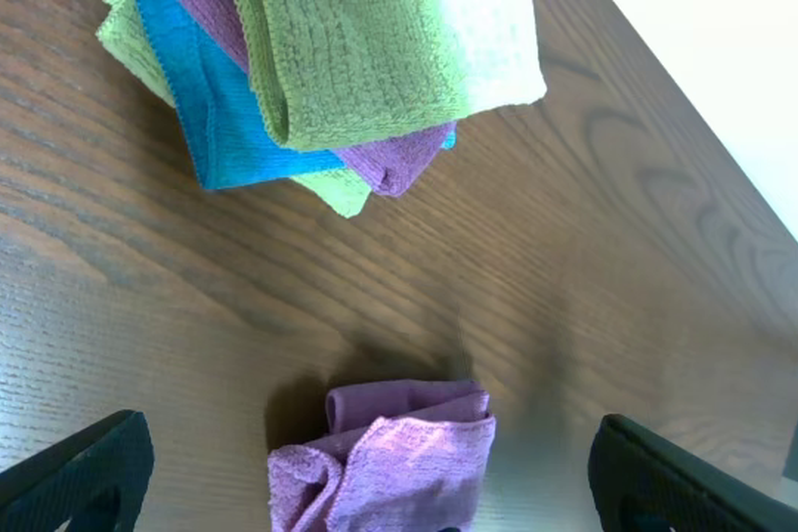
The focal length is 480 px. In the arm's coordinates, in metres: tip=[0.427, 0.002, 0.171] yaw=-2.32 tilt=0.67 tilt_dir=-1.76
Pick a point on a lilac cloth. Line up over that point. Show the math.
Lilac cloth: at (389, 161)
Going straight down, the gripper lands at: (166, 297)
Error right in the image ≈ 0.082 m
Error up in the image ≈ 0.066 m
Image right, in the arm's axes = (cos(yaw), sin(yaw)) = (cos(-2.32), sin(-2.32)) = (-0.681, -0.732)
Image up, in the arm's axes = (-sin(yaw), cos(yaw)) = (0.732, -0.681)
Move = error right * image right + error up * image up = 0.082 * (-0.681, -0.732) + 0.066 * (0.732, -0.681) = (-0.008, -0.105) m
New position = tip + move = (0.427, 0.002) + (-0.008, -0.105) = (0.419, -0.103) m
Distance to move = sqrt((-0.008)^2 + (-0.105)^2) = 0.105 m
Lined up already (within 0.02 m)? 0.105 >= 0.02, so no
